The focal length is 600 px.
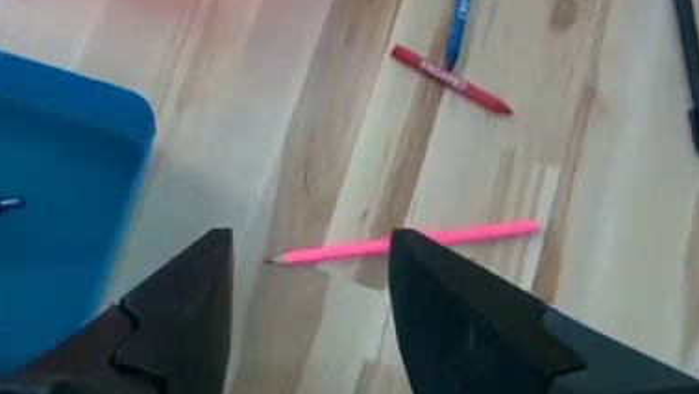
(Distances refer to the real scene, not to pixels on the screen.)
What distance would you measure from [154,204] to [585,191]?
275 millimetres

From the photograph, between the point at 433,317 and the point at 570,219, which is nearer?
the point at 433,317

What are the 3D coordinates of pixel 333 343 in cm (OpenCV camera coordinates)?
(-1.1, 8.6, 36.2)

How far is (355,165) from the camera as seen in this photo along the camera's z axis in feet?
1.245

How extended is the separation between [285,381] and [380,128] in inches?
6.47

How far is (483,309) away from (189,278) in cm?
3.9

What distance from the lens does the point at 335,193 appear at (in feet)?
1.227

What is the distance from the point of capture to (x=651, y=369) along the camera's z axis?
0.067 m

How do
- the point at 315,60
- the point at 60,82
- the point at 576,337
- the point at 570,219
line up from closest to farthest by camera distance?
1. the point at 576,337
2. the point at 60,82
3. the point at 315,60
4. the point at 570,219

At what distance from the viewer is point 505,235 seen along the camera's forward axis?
0.395m

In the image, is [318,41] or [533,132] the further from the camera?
[533,132]

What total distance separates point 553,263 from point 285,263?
0.170m

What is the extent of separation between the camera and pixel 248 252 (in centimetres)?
35.7

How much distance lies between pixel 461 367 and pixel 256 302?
28.5 cm

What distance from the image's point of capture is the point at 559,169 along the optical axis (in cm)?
41.0

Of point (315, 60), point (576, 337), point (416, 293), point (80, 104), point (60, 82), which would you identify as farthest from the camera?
point (315, 60)

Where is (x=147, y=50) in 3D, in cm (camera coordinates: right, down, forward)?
(-12.7, -9.1, 35.7)

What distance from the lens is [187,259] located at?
0.292 feet

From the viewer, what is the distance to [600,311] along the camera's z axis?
15.88 inches

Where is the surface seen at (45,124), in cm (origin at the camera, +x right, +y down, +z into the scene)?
(-18.2, -4.3, 33.6)

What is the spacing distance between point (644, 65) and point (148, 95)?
0.336 metres

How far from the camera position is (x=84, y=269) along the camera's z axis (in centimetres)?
33.3

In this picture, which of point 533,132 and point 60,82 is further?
point 533,132
